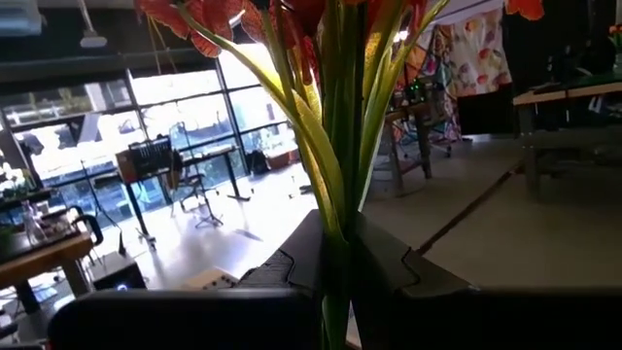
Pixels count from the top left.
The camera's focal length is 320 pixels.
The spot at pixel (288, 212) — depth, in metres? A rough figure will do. Maybe 3.54 metres.
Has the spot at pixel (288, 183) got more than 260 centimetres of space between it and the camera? Yes
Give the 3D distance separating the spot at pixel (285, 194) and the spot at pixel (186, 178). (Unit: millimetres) ~1388 millimetres
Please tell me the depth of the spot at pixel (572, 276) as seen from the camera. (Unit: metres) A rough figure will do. Looks like 1.62 metres.
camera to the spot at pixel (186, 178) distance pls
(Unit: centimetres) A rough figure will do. It's roughly 431 centimetres from the lens.
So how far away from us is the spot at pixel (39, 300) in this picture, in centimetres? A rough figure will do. It's about 230 centimetres away.
